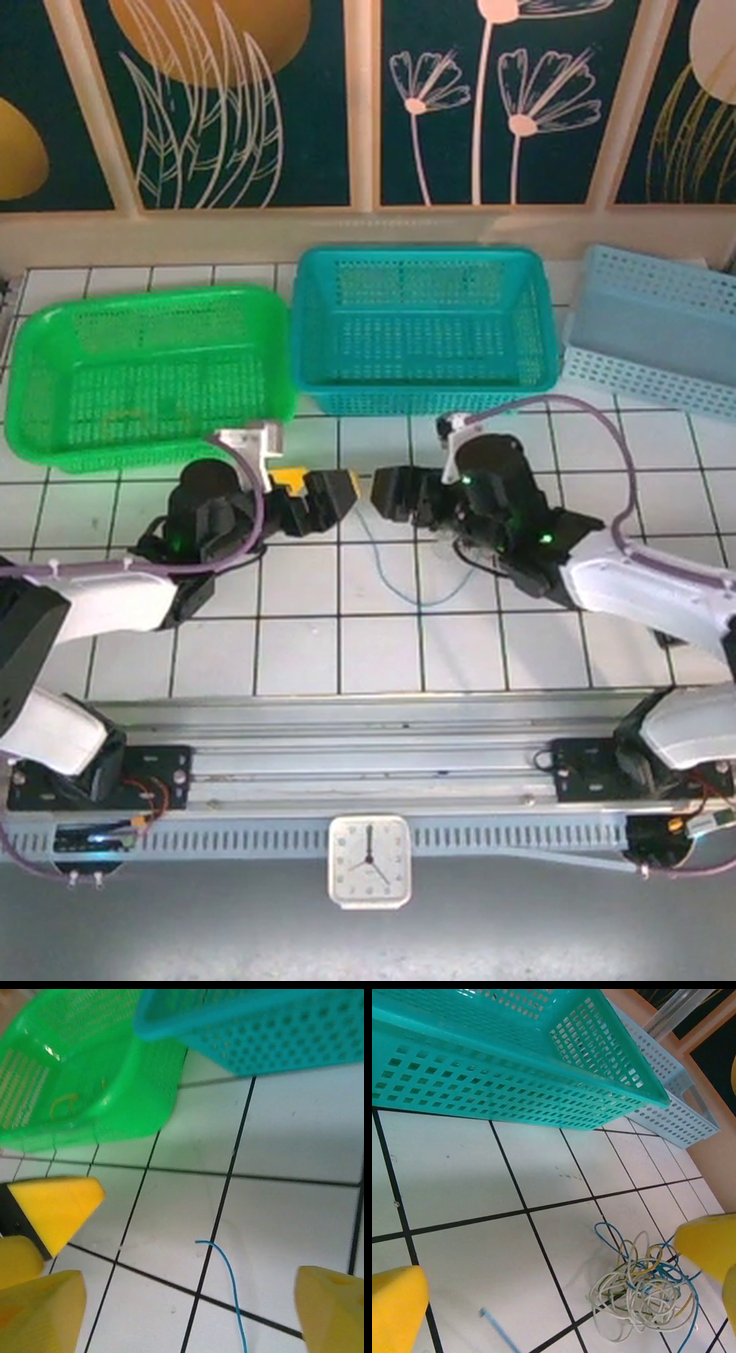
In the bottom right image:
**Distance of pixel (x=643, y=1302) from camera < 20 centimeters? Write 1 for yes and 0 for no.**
0

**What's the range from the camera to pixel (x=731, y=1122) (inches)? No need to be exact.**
Maybe 25 inches.

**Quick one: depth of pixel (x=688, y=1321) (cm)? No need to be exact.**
33 centimeters, roughly.

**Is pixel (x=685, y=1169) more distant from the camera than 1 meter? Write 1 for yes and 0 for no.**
0

